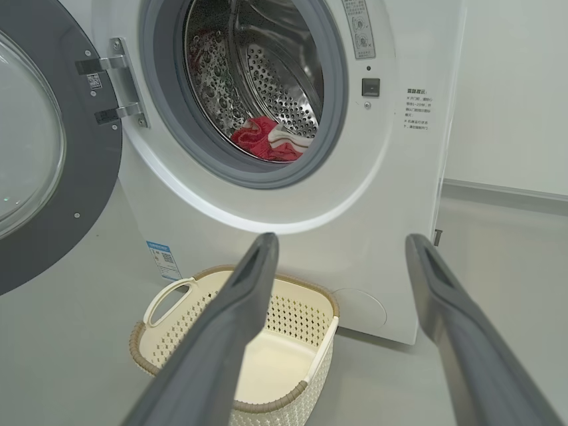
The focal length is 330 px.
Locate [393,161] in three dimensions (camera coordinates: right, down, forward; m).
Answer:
(0.134, -0.064, 0.390)

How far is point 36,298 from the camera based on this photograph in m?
0.801

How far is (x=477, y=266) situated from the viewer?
0.723 metres

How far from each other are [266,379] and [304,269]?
197mm

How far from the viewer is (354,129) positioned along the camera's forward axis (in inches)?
16.31

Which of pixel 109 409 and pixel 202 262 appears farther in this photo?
pixel 202 262

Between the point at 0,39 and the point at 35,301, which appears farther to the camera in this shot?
the point at 35,301

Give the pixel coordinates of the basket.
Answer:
(170, 347)

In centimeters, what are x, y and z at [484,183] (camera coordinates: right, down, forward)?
(59.1, -9.2, 89.5)

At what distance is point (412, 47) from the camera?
0.331 metres

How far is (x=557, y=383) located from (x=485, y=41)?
75.5 centimetres

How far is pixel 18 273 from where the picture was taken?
461 millimetres

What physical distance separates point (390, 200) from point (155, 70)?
15.32 inches

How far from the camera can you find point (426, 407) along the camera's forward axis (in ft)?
1.496

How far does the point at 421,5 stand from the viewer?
1.029ft

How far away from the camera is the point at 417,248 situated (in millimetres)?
105

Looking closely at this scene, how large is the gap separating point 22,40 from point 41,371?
0.543 metres
